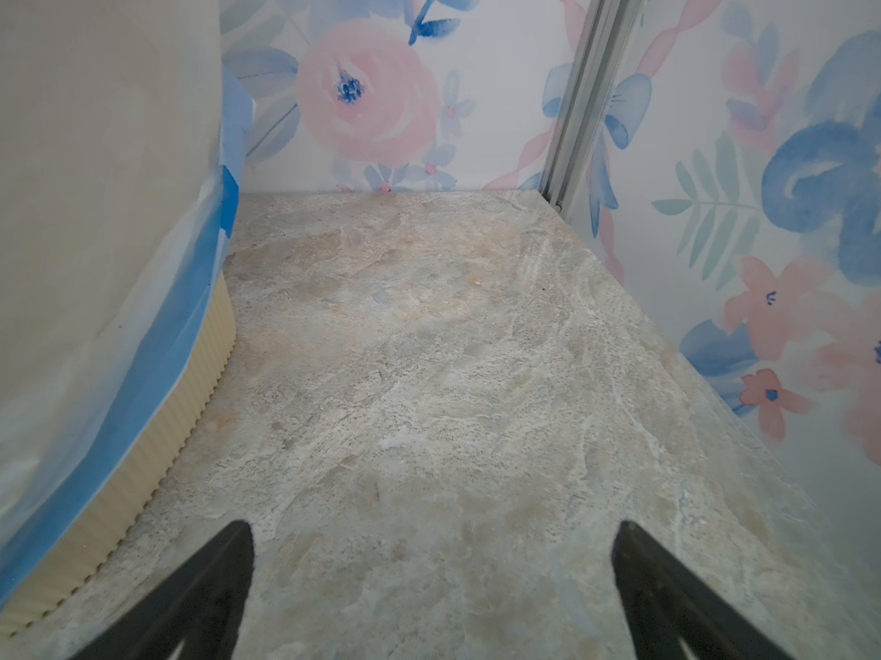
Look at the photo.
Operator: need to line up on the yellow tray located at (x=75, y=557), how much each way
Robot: left 13.9 centimeters, down 4.7 centimeters
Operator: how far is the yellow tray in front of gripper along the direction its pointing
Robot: 2.6 centimeters
